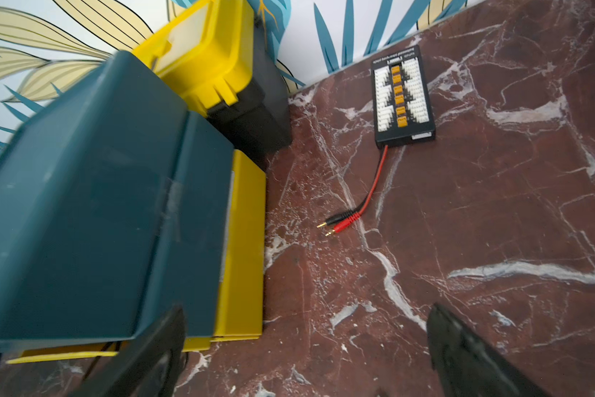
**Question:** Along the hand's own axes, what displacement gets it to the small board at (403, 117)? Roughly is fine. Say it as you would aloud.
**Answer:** twelve centimetres to the right, one centimetre up, twenty-four centimetres forward

